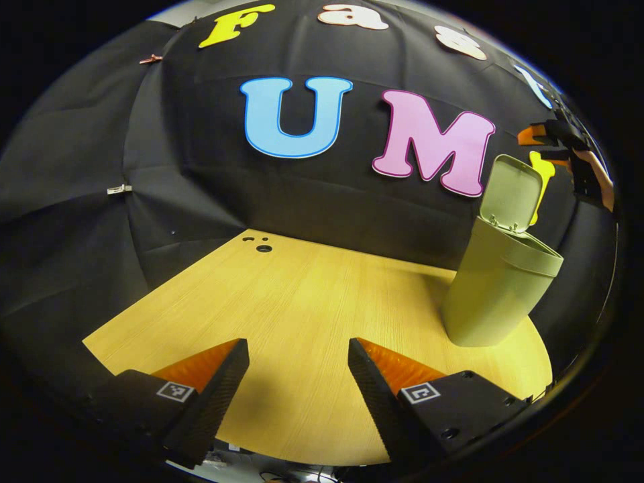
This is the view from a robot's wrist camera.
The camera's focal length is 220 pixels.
> Tell me the distance from the camera to the desk near (301,302). Report lengths in millimeters. Tell me briefly.
Estimated at 485 mm.
> Tell me which of the spot at (412,202) and the spot at (168,305) sits nearer to the lens. Answer in a sentence.
That's the spot at (168,305).
> Work out how far the spot at (144,257) is from the camera's viewpoint. Report lengths in millimeters. Tell me briefly.
626 mm.
> Say which is more distant from the camera: the spot at (186,163) or the spot at (458,306). Tell me briefly.
the spot at (186,163)
